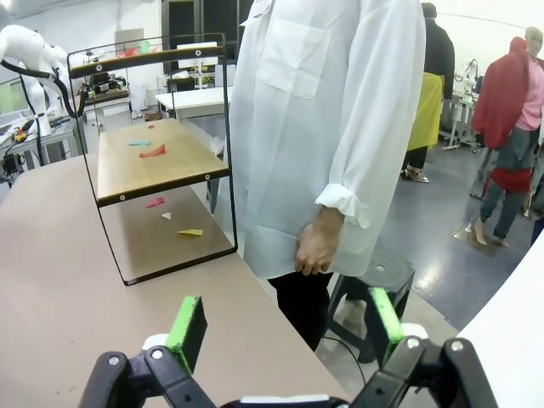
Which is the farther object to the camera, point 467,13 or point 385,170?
point 467,13

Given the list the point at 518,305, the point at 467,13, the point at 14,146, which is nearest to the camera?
the point at 518,305

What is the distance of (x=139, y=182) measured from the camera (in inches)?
16.59

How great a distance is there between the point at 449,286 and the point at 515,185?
2.836 feet

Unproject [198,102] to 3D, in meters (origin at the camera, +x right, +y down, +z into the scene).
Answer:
(-0.459, -0.690, 1.786)

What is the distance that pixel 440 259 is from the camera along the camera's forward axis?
5.792 ft

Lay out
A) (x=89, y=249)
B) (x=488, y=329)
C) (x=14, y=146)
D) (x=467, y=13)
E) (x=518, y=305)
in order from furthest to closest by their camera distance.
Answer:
(x=467, y=13)
(x=14, y=146)
(x=89, y=249)
(x=518, y=305)
(x=488, y=329)

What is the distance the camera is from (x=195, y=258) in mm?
518

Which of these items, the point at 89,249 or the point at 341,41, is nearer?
the point at 341,41

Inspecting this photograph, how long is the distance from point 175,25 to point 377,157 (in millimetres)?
6826

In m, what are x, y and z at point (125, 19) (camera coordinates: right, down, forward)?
(-2.895, -3.824, 4.673)

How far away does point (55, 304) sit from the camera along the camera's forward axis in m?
0.405

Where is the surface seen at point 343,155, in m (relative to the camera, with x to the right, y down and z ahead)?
(0.130, -0.106, 0.542)

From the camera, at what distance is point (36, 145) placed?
1.779 m

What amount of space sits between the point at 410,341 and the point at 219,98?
6.609 ft

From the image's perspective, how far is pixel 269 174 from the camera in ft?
2.063

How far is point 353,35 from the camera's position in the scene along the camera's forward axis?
465 mm

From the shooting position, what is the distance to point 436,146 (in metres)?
3.756

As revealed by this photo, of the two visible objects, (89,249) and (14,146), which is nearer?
(89,249)

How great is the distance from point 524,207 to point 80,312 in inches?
128.08

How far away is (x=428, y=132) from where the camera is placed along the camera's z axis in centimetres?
254.9

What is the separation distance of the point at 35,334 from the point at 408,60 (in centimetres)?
74.5

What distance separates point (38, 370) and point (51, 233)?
0.378 meters
